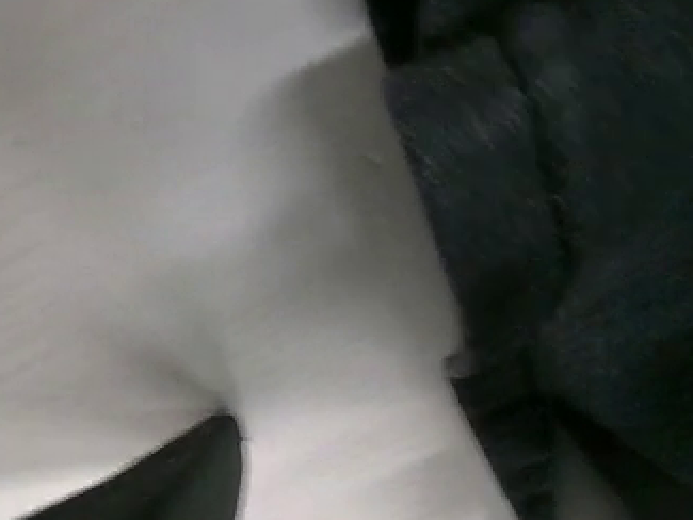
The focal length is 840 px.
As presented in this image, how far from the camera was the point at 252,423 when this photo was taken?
14.3 centimetres

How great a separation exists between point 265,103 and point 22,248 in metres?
0.039

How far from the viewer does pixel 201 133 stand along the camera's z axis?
0.113m

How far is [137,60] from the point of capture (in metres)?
0.107

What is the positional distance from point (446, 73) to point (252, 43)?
0.025 metres

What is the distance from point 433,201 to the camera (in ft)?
0.359

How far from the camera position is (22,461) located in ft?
0.463

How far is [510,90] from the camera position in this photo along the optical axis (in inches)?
4.00

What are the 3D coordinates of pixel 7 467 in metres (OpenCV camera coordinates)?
(-0.055, 0.034, 0.142)

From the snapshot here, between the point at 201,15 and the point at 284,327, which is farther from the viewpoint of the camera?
the point at 284,327

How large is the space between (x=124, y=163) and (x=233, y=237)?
1.8cm

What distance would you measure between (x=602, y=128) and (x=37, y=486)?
0.355 ft

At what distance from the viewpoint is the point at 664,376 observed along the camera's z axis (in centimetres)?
13.3

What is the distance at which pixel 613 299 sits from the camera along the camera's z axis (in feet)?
0.400

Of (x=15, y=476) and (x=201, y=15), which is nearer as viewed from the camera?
(x=201, y=15)

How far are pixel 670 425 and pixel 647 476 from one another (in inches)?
1.61

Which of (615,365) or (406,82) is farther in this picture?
(615,365)

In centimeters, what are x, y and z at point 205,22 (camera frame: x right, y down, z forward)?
(-1.6, -2.9, 10.6)

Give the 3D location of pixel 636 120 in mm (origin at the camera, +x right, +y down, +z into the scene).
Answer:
(37, -18, 105)

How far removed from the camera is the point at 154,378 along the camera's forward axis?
0.444ft
